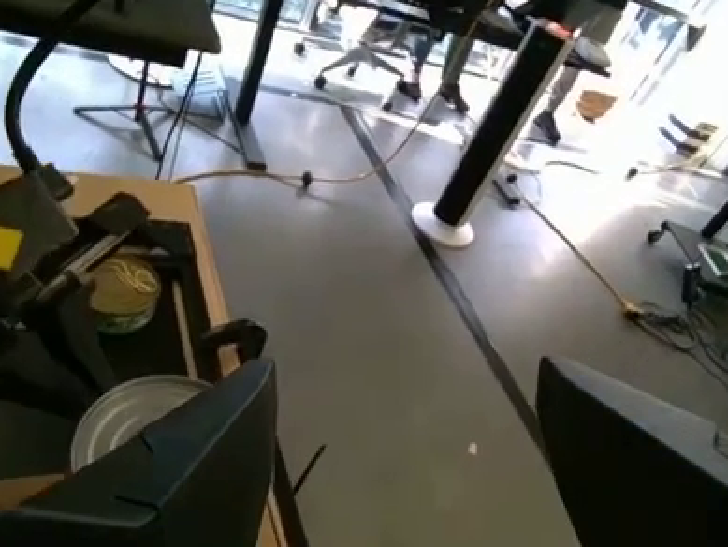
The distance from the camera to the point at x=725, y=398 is 8.1 ft.
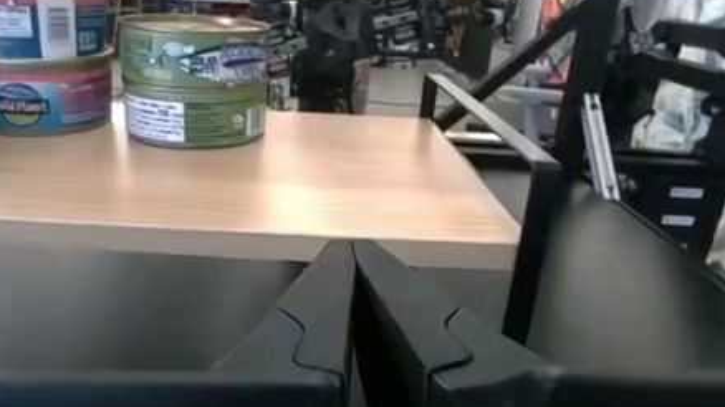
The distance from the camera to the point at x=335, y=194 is 0.8 ft.
